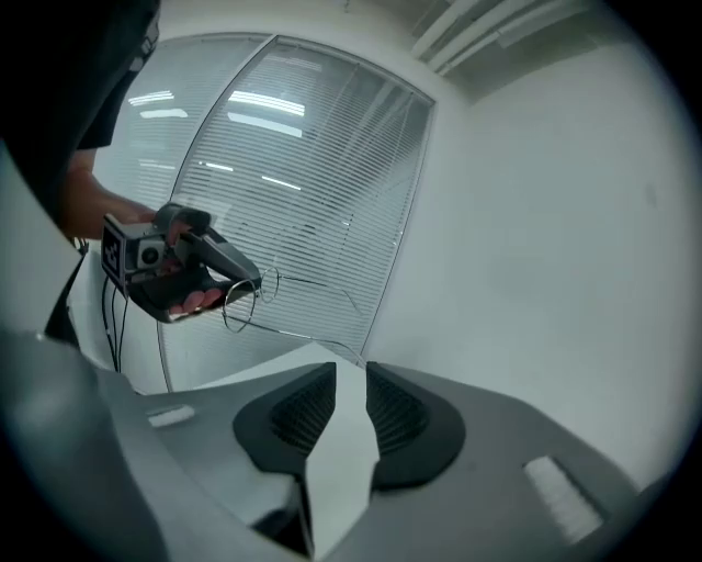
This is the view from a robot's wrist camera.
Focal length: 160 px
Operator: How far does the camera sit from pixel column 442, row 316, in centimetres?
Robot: 65.8 cm
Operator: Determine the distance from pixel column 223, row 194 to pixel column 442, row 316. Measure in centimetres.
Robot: 103.6 cm
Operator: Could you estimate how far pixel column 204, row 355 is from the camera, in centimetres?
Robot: 54.9 cm
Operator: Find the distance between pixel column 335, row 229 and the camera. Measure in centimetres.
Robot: 70.8 cm
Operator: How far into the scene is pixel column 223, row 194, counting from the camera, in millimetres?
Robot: 517 mm
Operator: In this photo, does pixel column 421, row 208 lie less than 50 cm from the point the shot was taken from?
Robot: No
